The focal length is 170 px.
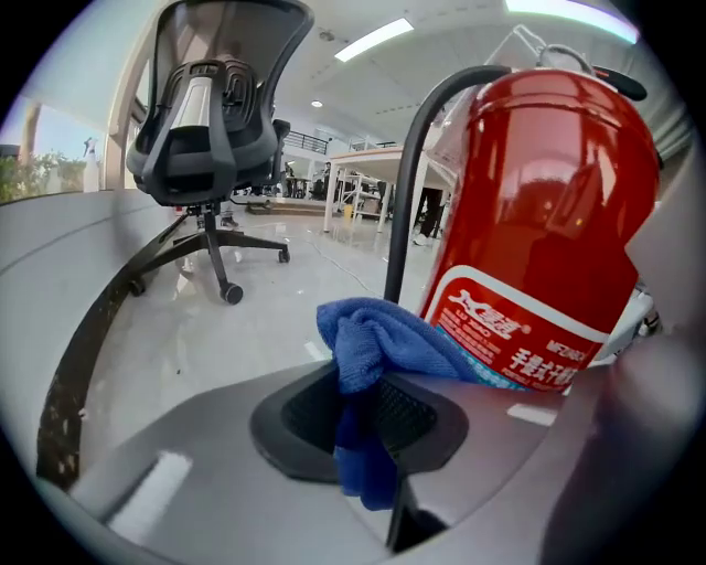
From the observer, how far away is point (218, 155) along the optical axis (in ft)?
0.948

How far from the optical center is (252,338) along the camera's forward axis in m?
0.357

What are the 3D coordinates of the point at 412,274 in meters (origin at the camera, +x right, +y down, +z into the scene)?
(0.353, -0.033, 0.940)

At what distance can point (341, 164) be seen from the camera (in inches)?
55.14

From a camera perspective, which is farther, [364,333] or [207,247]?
[207,247]

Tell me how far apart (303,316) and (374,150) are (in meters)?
1.241

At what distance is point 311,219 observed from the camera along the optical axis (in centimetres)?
256.2

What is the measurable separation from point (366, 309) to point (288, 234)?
141.8 centimetres

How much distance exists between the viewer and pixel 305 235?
137.7 centimetres

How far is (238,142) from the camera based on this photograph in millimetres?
341

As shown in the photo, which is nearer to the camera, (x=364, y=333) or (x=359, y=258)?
(x=364, y=333)

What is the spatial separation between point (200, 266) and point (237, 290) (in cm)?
40.1

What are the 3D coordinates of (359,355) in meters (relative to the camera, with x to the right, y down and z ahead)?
(0.004, 0.042, 0.087)

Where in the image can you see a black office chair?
[215, 120]

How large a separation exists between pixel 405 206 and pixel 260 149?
51.8 cm

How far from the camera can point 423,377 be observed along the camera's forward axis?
78 mm

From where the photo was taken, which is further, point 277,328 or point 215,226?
point 215,226

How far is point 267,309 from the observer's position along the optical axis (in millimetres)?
464

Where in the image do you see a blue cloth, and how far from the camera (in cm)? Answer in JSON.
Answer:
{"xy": [380, 342], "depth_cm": 9.0}
